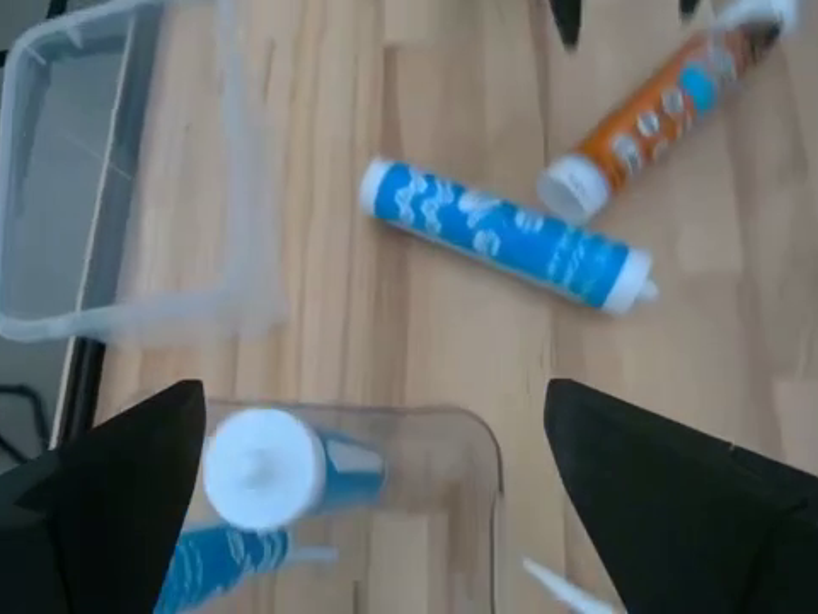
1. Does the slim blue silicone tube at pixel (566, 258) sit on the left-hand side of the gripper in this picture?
No
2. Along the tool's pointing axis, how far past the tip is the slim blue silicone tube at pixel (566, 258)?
~28.0 cm
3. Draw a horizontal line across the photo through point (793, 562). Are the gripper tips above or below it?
Above
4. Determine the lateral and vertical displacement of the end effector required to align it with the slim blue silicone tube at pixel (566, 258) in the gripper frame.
15.5 cm to the right; 4.1 cm down
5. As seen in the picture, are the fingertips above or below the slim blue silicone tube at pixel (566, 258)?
Below
